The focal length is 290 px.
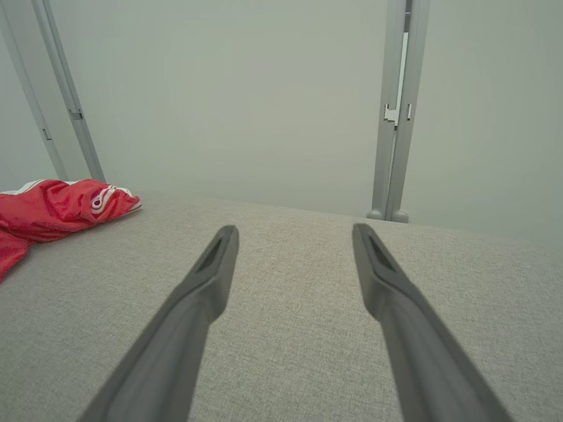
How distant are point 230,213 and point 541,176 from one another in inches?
23.49

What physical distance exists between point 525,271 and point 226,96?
64.3cm

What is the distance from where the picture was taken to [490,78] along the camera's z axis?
19.97 inches

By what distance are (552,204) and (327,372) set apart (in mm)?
631

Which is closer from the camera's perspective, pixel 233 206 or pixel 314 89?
pixel 233 206

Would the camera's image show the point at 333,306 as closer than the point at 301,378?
No

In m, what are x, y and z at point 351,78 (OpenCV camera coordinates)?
(0.143, -0.269, 0.583)

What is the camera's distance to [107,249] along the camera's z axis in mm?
369

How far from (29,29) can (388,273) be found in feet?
3.478

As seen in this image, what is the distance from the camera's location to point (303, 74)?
60.8 cm

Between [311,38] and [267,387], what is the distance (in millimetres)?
605

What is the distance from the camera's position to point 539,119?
1.662 ft

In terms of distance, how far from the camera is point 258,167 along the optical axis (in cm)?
73.8

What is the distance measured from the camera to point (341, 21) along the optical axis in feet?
1.786

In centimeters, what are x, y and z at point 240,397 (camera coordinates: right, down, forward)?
(-2.8, 12.8, 19.6)

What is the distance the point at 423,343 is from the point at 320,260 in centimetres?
26.1

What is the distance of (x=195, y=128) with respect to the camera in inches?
29.46

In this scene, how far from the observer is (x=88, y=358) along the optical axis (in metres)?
0.230

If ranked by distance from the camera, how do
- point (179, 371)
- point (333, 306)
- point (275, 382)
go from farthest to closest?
point (333, 306)
point (275, 382)
point (179, 371)

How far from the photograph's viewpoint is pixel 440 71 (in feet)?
1.739

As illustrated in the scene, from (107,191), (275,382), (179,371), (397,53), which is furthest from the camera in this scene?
(397,53)

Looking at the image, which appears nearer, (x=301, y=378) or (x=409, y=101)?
(x=301, y=378)

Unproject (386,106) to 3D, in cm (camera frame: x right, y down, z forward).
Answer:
(21.4, -21.3, 58.5)
